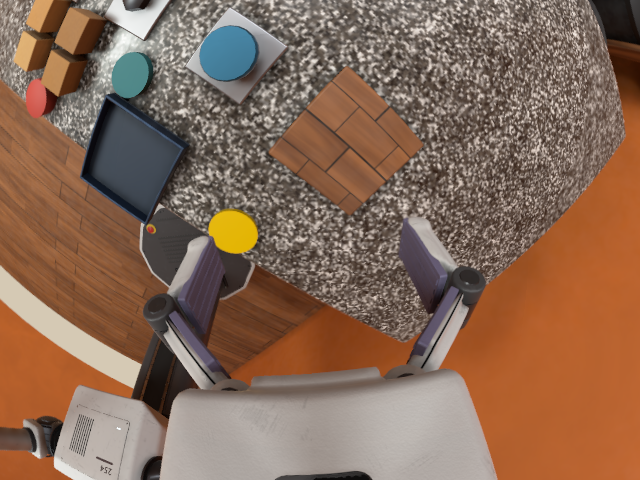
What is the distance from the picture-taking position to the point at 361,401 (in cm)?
4.8

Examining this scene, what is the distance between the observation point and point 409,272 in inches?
4.98

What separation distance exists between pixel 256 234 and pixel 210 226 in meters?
0.08

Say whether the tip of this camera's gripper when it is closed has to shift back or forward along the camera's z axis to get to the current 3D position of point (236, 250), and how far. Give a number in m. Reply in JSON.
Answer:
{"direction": "forward", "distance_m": 0.304}

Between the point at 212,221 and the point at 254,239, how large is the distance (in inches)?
2.99

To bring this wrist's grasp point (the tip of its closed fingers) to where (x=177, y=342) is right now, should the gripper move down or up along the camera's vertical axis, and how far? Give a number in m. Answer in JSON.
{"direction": "down", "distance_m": 0.035}

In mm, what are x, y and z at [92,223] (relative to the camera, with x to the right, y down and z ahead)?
(-1386, -101, 1200)

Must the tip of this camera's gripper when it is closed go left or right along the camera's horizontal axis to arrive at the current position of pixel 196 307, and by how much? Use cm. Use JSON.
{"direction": "left", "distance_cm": 4.6}

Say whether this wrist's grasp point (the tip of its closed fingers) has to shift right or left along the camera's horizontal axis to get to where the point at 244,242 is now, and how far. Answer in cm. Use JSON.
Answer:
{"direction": "left", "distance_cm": 12.1}

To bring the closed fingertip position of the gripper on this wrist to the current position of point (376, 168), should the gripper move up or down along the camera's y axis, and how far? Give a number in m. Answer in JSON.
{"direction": "up", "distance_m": 0.106}

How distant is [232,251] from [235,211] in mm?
80

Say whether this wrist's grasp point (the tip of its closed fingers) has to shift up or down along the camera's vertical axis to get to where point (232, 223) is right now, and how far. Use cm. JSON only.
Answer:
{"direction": "up", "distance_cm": 2.9}

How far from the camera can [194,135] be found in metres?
0.33

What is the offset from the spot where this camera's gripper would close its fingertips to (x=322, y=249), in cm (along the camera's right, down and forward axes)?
(1.0, 1.4, 32.4)

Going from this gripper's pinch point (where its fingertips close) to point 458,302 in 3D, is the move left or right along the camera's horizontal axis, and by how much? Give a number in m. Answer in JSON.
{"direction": "right", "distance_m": 0.054}

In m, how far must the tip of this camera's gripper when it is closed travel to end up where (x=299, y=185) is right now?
0.27

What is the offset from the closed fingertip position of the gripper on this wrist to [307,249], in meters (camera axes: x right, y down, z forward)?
(-0.016, 0.014, 0.322)

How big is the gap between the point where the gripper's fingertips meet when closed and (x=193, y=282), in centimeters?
6.1

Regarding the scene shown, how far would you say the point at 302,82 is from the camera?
0.30 m

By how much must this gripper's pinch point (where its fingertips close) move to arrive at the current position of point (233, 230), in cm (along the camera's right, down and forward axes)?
(-13.5, -1.8, 28.1)
